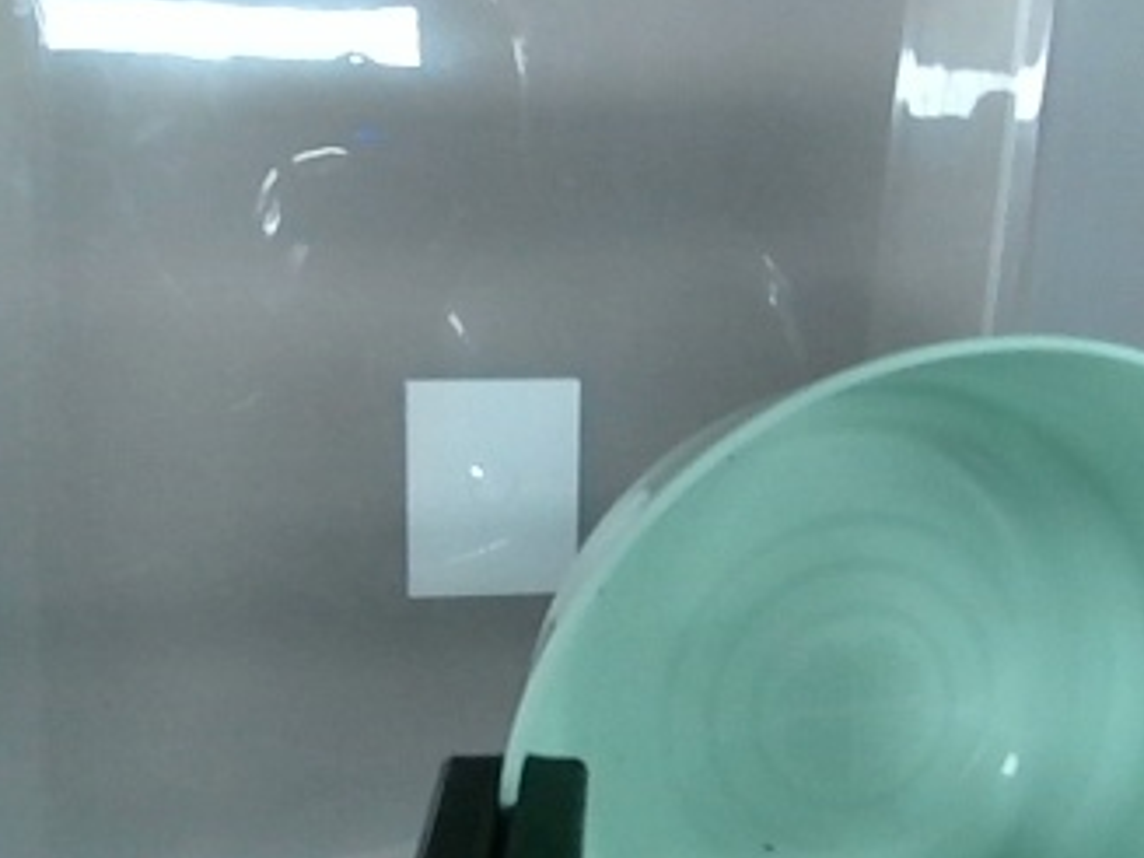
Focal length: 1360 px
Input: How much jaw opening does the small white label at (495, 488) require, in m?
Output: 0.036 meters
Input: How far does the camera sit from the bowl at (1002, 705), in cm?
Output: 21.1 centimeters
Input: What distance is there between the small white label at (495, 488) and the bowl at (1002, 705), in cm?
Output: 11.0 centimeters
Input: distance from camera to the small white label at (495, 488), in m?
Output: 0.277 meters
